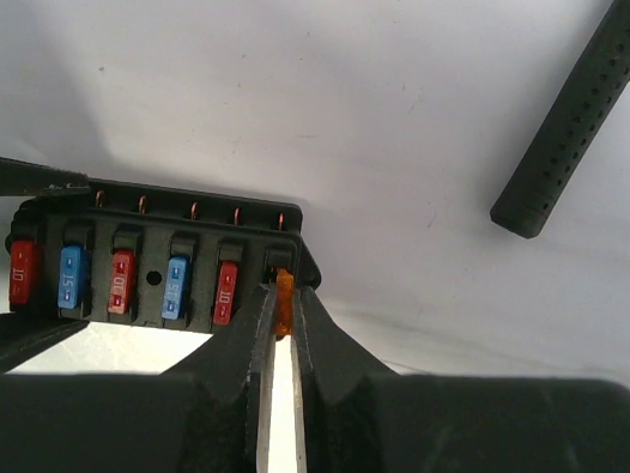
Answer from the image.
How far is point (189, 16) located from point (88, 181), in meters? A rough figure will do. About 0.07 meters apart.
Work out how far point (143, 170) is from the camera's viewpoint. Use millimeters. Looks like 169 millimeters.
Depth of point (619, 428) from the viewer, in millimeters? I'd estimate 32 millimeters.
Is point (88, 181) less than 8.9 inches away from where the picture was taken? Yes
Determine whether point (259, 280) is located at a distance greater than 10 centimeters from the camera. Yes
